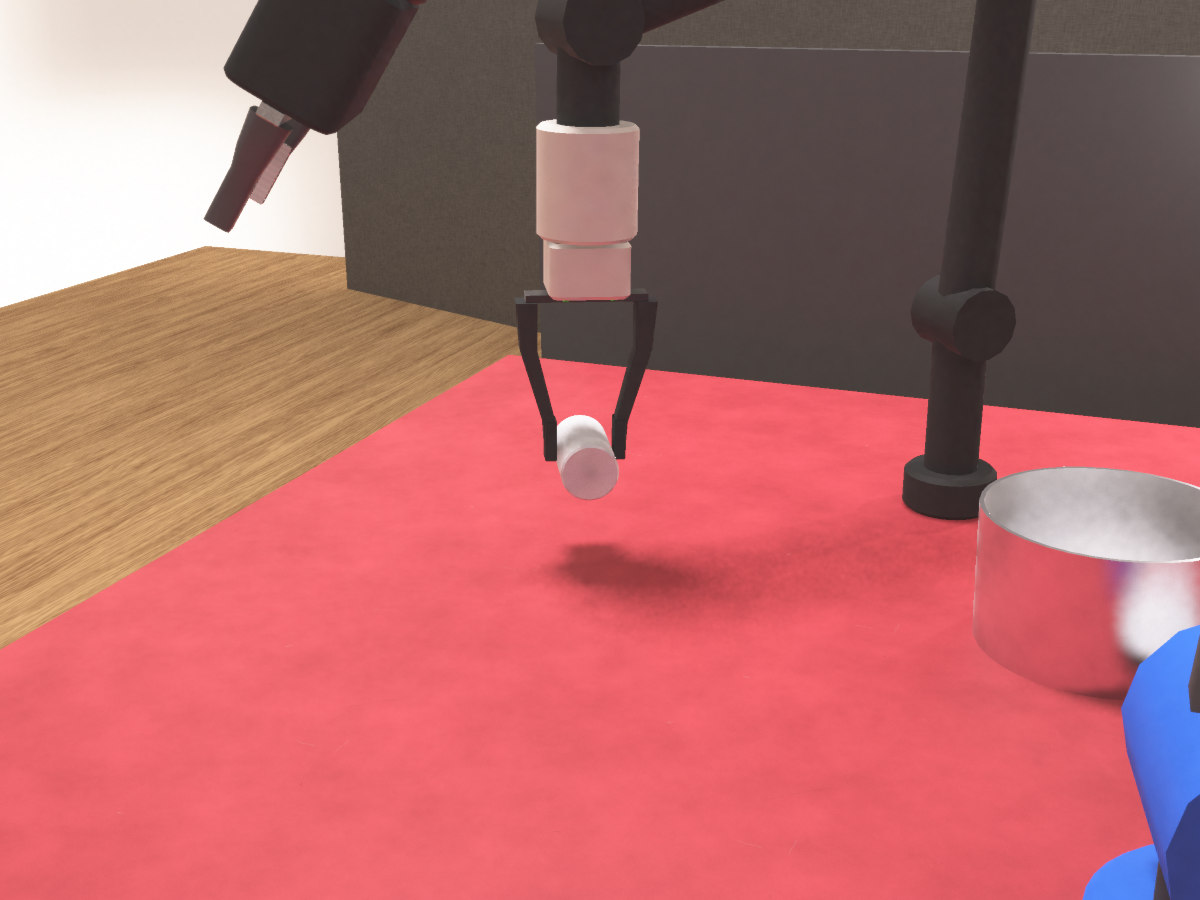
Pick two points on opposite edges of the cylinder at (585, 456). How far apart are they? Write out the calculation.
True size ≈ 4.1 cm
Opposite edges: (558, 466), (611, 448)
Apparent size = √((611 - 558)² + (466 - 448)²) = 56 px
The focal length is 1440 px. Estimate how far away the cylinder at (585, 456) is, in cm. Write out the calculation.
Depth = focal length × true size / apparent size = 1440 × 4.1 / 56 = 105.4 cm
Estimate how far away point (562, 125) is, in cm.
99.1
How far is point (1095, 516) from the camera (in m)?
1.032
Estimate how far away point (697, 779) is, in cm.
81.9
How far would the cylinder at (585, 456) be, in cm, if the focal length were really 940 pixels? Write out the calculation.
Depth = focal length × true size / apparent size = 940 × 4.1 / 56 = 68.8 cm
